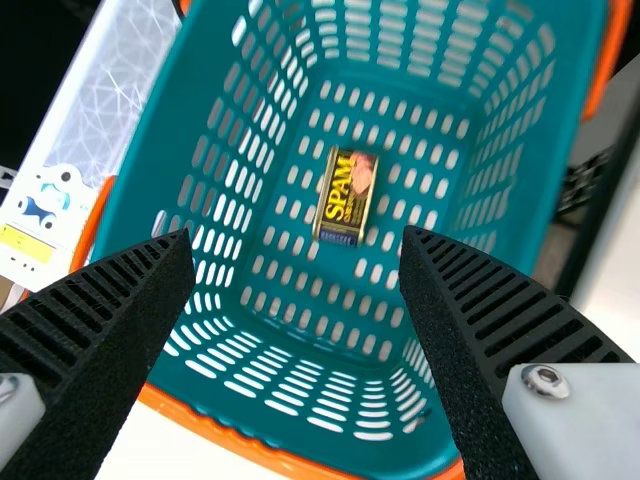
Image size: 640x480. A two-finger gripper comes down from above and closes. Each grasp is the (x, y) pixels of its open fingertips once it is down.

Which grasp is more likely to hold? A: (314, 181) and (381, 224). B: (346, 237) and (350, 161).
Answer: A

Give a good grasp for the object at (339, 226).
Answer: [[315, 194], [381, 207]]

